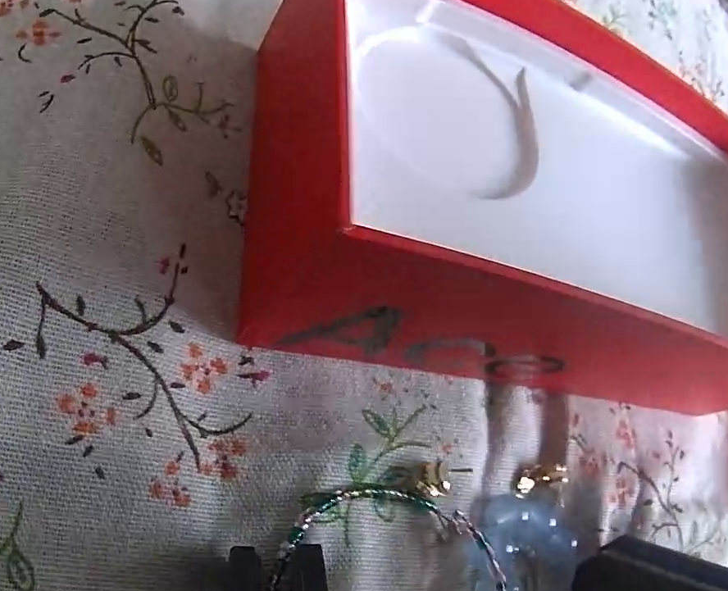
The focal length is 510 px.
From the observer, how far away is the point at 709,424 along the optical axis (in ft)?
0.68

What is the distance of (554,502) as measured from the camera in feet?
0.52

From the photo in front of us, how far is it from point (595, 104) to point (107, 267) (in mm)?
144

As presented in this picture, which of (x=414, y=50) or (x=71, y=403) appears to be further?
(x=414, y=50)

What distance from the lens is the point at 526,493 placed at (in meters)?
0.16

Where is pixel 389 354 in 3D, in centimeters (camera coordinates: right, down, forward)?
(0.6, 1.4, 13.9)

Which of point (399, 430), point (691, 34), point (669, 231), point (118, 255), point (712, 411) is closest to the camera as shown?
point (118, 255)

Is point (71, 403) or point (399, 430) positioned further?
point (399, 430)

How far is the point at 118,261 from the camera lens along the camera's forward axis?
0.390 feet

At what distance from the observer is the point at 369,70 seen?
0.13 metres

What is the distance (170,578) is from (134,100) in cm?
11.0

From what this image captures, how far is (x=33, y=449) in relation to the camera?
9.6cm

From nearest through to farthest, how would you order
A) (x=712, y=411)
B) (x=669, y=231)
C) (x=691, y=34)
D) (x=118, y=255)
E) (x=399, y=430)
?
(x=118, y=255), (x=399, y=430), (x=669, y=231), (x=712, y=411), (x=691, y=34)

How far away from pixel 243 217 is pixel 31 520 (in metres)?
0.08

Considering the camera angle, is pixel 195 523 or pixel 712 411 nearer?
pixel 195 523

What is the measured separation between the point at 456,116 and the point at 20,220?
10.2cm

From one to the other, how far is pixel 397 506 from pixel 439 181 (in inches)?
2.92

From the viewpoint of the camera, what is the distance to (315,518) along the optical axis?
122 millimetres

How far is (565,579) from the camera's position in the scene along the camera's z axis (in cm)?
15.2

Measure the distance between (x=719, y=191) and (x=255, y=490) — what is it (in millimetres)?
183

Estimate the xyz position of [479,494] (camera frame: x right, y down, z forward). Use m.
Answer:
(0.031, 0.050, 0.148)

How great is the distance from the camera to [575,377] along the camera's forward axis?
0.508ft

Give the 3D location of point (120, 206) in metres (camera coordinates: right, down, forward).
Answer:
(-0.052, -0.021, 0.124)
